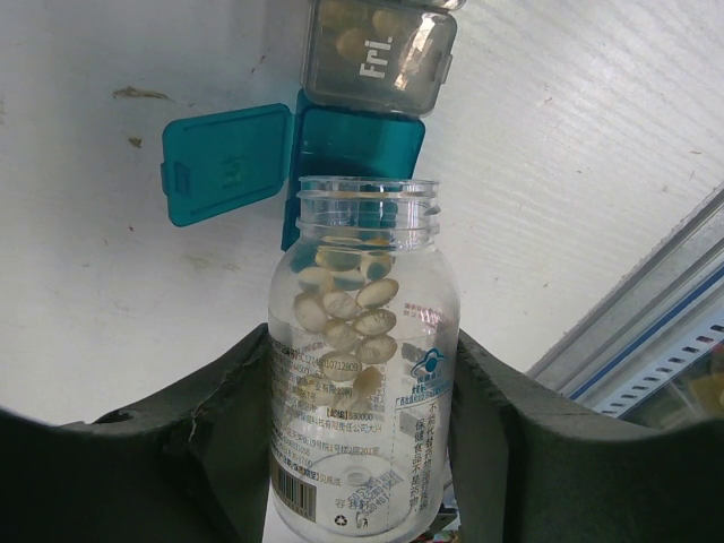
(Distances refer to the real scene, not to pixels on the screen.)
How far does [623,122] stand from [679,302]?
144 mm

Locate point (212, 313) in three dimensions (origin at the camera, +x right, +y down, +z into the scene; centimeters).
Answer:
(-6.8, 1.7, 20.0)

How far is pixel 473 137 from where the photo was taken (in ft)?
0.53

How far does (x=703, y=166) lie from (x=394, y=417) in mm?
183

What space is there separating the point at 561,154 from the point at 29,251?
20.7 cm

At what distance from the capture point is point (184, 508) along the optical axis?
68mm

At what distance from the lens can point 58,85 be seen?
0.13 m

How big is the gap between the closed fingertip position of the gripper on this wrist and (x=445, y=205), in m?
0.07

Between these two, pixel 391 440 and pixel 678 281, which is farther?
pixel 678 281

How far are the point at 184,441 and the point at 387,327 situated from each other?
0.156ft

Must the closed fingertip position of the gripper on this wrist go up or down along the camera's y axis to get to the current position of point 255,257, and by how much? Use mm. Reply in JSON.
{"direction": "up", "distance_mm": 26}

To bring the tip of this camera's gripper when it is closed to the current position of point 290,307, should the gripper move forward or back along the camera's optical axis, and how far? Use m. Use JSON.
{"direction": "back", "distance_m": 0.045}

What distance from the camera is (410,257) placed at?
102mm

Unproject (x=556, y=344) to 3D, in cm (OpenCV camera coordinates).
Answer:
(11.4, 4.0, 26.0)

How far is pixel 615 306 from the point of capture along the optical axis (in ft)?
0.81

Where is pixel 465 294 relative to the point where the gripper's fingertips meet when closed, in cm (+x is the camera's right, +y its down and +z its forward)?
(5.0, -0.9, 6.9)

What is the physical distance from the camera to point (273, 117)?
4.68 inches

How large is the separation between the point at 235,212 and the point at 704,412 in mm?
404

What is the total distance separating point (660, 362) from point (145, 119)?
13.01 inches

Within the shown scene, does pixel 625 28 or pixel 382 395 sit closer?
pixel 382 395

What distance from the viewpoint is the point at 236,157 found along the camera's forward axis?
4.59 inches

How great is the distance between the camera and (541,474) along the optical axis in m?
0.06

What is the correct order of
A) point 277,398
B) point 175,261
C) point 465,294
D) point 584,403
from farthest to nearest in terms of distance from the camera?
point 584,403 → point 465,294 → point 175,261 → point 277,398

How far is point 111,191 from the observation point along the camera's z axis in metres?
0.15

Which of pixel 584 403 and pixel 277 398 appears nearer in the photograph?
pixel 277 398

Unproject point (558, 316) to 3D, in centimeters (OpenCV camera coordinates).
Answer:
(10.7, 2.2, 24.2)

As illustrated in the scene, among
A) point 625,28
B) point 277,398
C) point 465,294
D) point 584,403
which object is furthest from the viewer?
point 584,403
